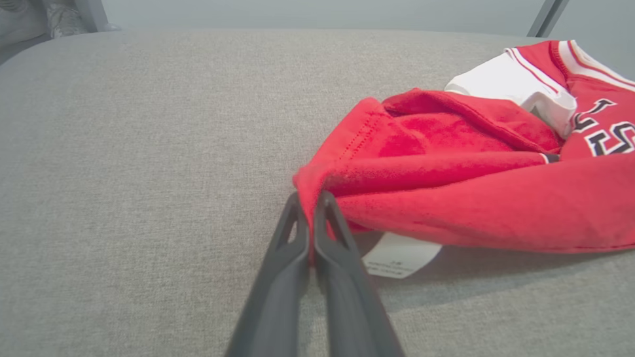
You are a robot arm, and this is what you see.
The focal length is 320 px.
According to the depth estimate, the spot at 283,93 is 28 cm from the camera.
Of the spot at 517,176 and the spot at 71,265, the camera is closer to the spot at 517,176.
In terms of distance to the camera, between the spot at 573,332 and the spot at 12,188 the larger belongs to the spot at 12,188.
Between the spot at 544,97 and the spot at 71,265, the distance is 34 cm.
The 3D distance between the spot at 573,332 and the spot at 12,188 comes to 34 cm.
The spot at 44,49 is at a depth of 32 cm.
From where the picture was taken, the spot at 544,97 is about 25 cm away.
